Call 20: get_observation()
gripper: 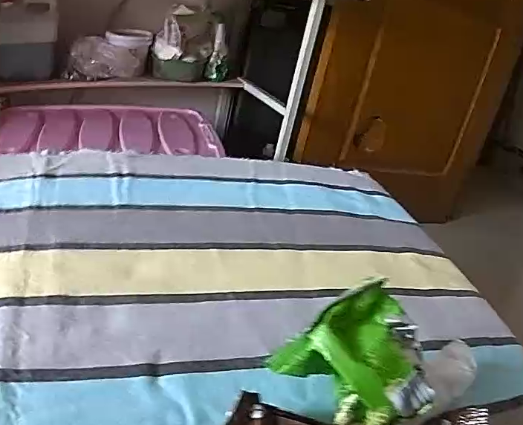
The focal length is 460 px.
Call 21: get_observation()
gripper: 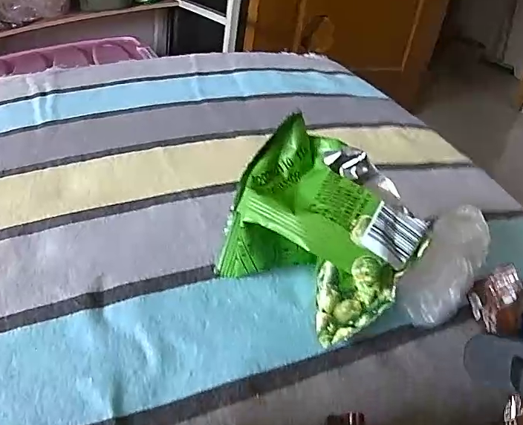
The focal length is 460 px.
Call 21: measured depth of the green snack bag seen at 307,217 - 14.4 centimetres
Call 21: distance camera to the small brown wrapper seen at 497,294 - 15.8 centimetres
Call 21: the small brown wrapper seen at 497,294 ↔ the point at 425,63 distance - 163.6 centimetres
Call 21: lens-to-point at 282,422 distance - 12.6 centimetres
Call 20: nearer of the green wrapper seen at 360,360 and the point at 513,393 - The green wrapper seen at 360,360
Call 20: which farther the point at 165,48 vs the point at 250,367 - The point at 165,48
